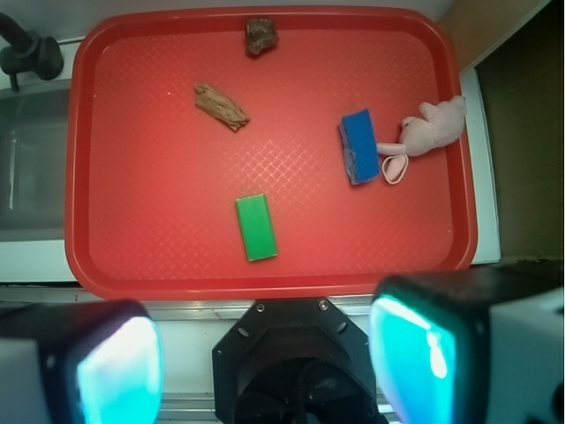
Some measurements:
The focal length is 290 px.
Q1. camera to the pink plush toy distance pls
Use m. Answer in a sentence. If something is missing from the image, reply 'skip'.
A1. The estimated depth of the pink plush toy from the camera is 0.285 m.

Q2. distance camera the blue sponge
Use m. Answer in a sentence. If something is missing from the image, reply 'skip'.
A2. The blue sponge is at a depth of 0.291 m.

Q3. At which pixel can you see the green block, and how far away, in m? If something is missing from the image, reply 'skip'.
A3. (x=257, y=226), 0.289 m

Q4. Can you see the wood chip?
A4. yes

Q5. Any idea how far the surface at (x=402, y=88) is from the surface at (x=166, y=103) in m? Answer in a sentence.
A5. The Euclidean distance from the surface at (x=402, y=88) to the surface at (x=166, y=103) measures 0.252 m.

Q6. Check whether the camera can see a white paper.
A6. no

